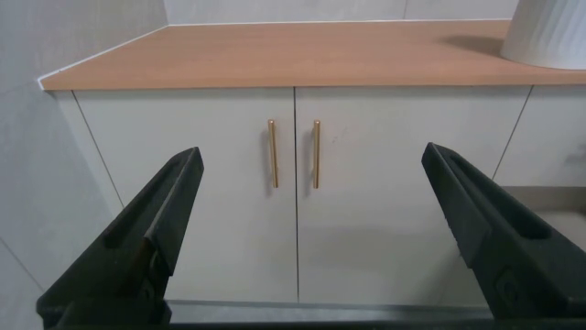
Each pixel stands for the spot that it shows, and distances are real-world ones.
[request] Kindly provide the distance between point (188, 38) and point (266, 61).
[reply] 351 mm
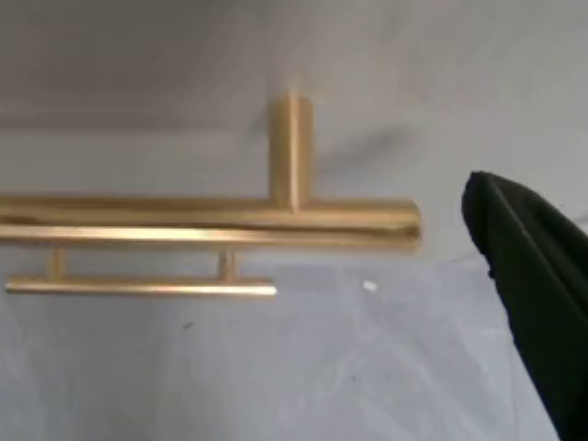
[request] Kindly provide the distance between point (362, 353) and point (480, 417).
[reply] 110 mm
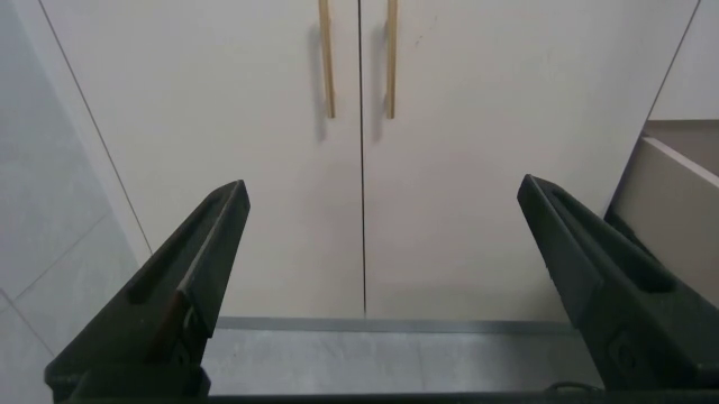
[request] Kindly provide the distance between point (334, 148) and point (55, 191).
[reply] 409 mm
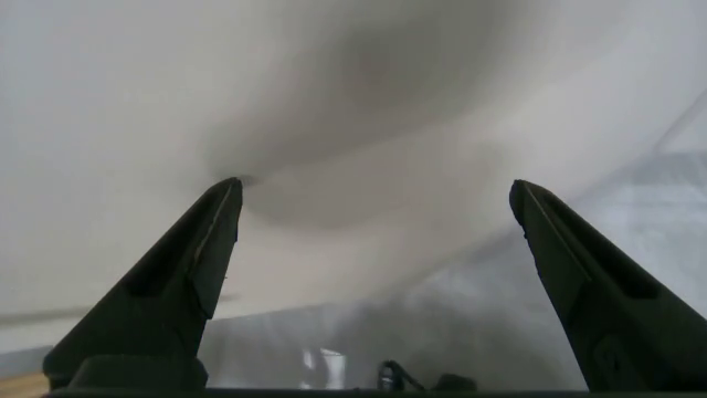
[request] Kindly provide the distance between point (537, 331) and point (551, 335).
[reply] 22 mm
